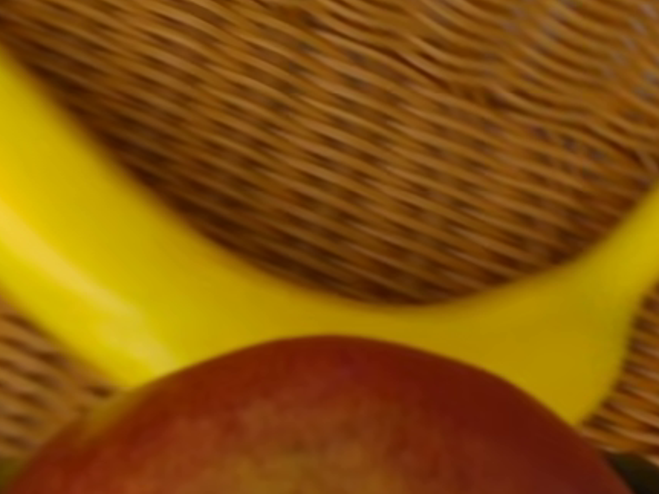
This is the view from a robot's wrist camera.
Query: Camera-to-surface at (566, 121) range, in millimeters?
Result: 239mm.
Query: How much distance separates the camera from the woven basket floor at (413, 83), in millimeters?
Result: 240mm.
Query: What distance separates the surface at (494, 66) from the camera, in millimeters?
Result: 232mm.
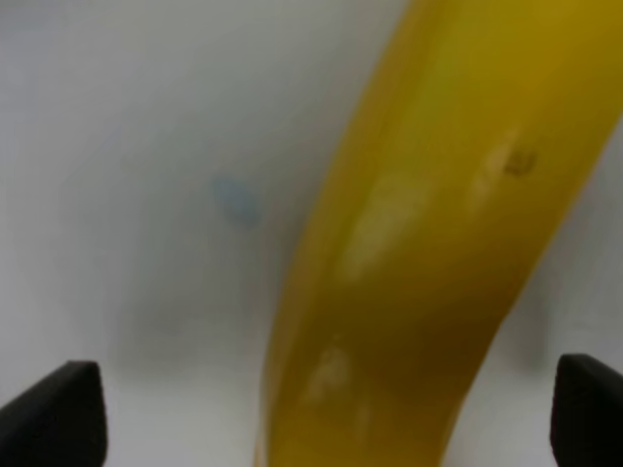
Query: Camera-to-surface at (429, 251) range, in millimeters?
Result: 102mm.
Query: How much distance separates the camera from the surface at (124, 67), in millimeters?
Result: 107mm.
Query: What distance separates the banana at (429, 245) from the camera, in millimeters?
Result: 102mm.
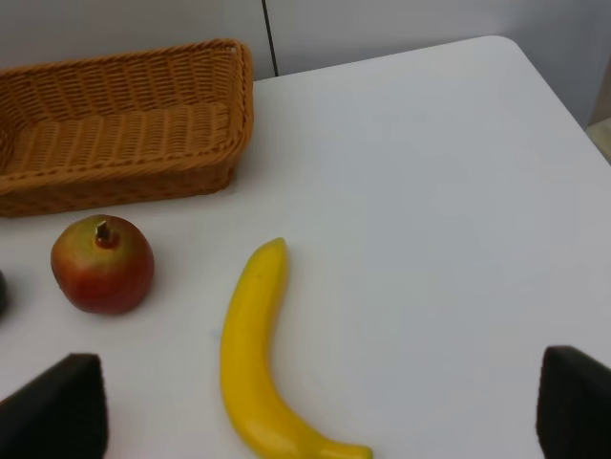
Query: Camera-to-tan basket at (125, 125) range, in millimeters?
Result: 624mm.
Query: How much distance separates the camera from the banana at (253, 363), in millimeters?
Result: 387mm.
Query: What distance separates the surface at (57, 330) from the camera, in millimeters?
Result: 454mm.
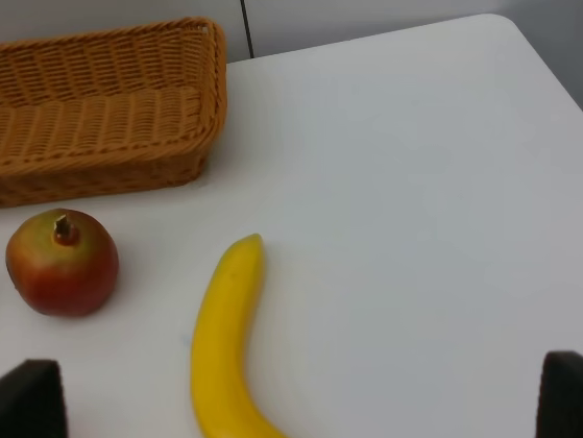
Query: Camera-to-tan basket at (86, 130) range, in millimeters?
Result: 602mm.
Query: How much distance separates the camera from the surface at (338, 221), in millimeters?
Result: 492mm.
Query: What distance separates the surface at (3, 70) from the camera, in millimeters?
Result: 616mm.
